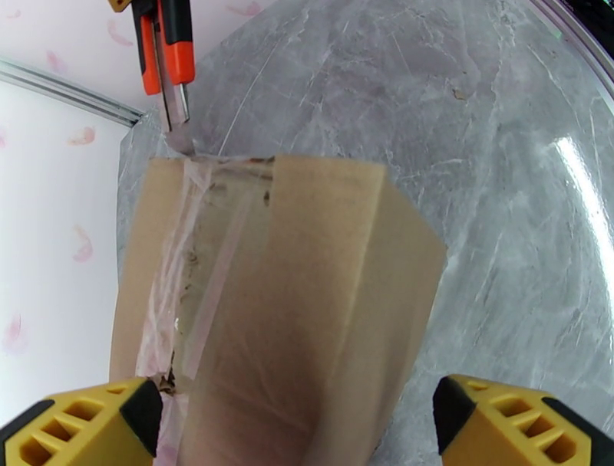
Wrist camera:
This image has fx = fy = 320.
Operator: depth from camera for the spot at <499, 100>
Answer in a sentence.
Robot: That's 206 millimeters.
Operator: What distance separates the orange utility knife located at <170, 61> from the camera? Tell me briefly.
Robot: Close to 117 millimeters.
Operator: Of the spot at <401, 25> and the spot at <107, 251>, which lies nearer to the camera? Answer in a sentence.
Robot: The spot at <401, 25> is nearer.
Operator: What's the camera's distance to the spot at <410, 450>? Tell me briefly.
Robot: Looks like 203 millimeters.
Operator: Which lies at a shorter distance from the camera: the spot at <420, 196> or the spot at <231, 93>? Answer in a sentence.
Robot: The spot at <420, 196> is closest.
